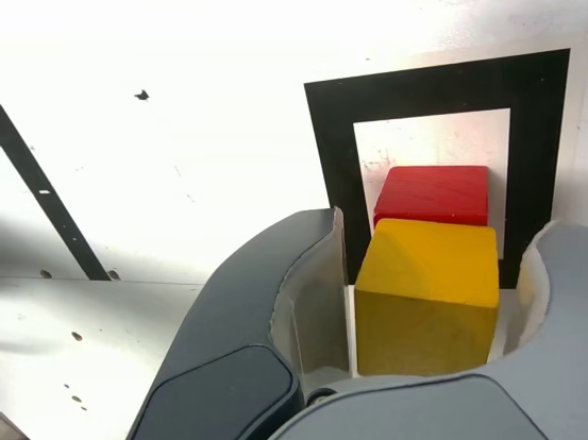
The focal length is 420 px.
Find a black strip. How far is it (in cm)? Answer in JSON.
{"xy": [19, 155], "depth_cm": 23.5}
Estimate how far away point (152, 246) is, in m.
0.250
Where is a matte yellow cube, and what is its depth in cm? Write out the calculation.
Pixel: (426, 288)
Endpoints: (355, 297), (498, 297)
Apparent size = 498 − 355 = 143 px
Physical size ≈ 3.9 cm
Depth = focal length × physical size / apparent size = 420 × 3.9 / 143 = 11.5 cm
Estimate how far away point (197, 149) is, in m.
0.202
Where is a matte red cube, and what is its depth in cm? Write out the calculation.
Pixel: (421, 192)
Endpoints: (380, 196), (487, 196)
Apparent size = 487 − 380 = 107 px
Physical size ≈ 3.9 cm
Depth = focal length × physical size / apparent size = 420 × 3.9 / 107 = 15.3 cm
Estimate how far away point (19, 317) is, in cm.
34.5
